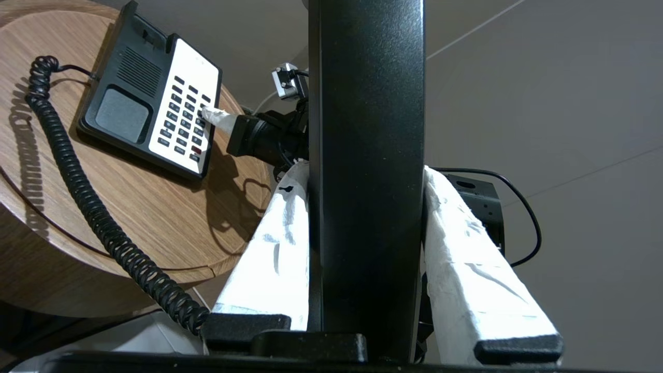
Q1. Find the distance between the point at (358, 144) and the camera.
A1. 11.9 centimeters

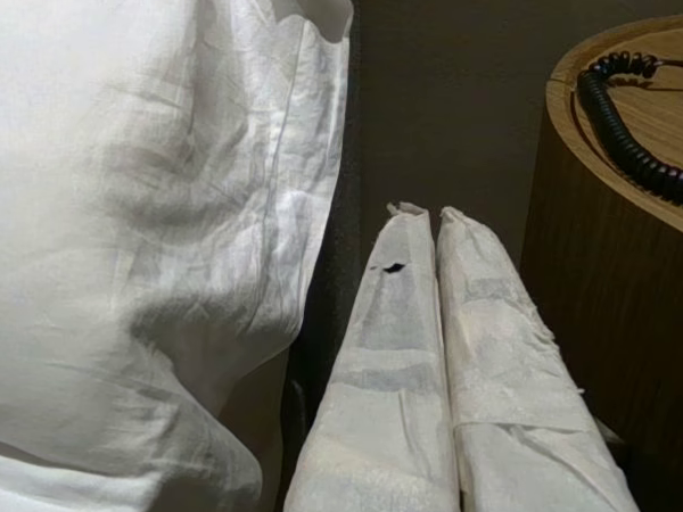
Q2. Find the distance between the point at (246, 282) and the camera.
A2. 36.7 centimeters

